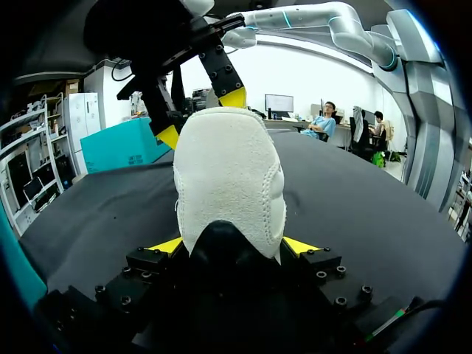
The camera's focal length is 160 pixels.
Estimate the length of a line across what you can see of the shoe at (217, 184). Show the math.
True size ≈ 5.9 cm
Edge pixels: (175, 184), (283, 184)
Apparent size = 283 - 175 = 108 px
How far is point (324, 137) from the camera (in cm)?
194.4
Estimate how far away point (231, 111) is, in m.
0.078
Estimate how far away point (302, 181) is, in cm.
26.0
